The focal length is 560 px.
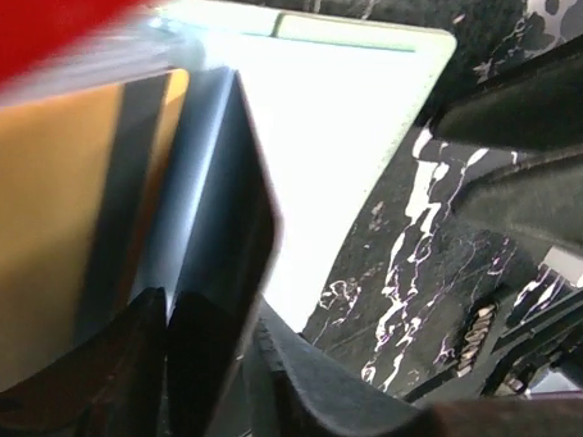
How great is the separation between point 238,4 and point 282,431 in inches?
3.09

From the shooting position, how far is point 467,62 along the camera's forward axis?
0.173 metres

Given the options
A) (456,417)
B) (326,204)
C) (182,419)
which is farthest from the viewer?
(326,204)

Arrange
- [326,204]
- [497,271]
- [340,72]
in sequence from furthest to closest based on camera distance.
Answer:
[497,271] > [326,204] > [340,72]

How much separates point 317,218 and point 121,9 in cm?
9.2

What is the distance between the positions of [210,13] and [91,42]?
0.024m

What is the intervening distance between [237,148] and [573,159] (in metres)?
0.091

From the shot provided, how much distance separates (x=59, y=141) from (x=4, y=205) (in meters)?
0.016

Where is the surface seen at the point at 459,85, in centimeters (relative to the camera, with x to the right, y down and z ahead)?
(5.0, -4.0, 17.8)

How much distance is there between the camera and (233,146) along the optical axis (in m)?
0.105

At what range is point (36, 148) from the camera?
9.5cm

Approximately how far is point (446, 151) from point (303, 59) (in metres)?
0.090

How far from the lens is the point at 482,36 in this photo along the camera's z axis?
17.0 centimetres

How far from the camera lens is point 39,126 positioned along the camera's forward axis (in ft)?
0.304

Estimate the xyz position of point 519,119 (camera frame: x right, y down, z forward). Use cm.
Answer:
(6.3, -2.8, 16.7)

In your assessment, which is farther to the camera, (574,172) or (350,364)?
(350,364)

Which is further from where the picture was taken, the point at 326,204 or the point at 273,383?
the point at 326,204

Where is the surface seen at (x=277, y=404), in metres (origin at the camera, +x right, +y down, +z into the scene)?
(-0.002, 0.026, 0.078)

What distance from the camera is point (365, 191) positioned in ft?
0.587

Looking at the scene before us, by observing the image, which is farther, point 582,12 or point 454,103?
point 582,12

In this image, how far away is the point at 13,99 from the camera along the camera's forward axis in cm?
8.7

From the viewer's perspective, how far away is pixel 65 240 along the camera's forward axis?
0.367ft

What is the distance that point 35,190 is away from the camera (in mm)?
100
